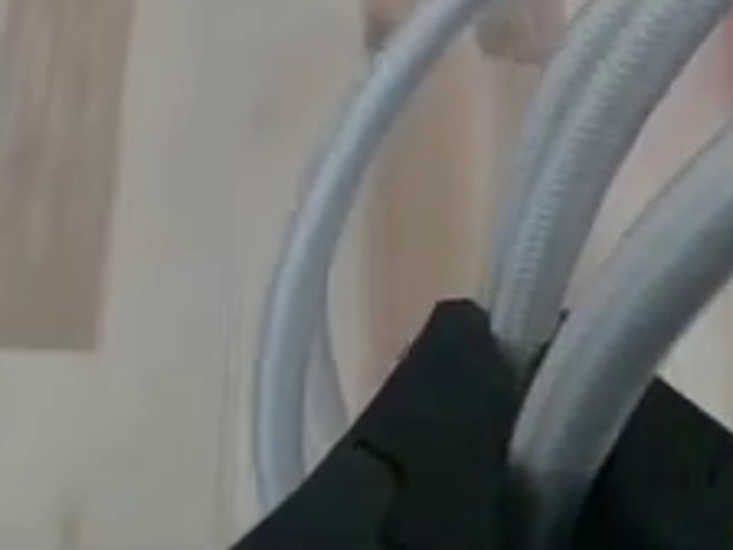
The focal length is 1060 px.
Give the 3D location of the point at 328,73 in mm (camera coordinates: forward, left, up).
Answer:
(395, 14, 76)

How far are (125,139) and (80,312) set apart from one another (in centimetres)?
6.5

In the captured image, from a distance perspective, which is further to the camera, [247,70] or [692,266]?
[247,70]

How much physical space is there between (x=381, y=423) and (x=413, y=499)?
1.2 centimetres

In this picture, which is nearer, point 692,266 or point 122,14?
point 692,266

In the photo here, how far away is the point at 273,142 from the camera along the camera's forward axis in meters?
0.383

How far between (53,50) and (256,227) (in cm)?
10.3

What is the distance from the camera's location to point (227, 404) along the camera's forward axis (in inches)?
13.74

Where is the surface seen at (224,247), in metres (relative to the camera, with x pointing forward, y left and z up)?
(0.368, 0.048, 0.010)

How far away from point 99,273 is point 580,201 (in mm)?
295

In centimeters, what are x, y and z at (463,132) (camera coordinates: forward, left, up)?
(39.0, -3.6, 5.3)

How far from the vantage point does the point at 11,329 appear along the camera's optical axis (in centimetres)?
35.3

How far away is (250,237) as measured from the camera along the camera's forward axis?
370 mm

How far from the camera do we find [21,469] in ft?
1.108

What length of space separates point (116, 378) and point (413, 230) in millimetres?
111

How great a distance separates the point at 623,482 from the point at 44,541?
290 mm

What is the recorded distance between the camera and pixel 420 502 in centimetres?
6.7

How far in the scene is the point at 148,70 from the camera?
0.390 metres

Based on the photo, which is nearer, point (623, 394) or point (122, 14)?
point (623, 394)

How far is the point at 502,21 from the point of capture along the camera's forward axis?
0.409 m

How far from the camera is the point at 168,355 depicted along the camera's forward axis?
1.159 feet
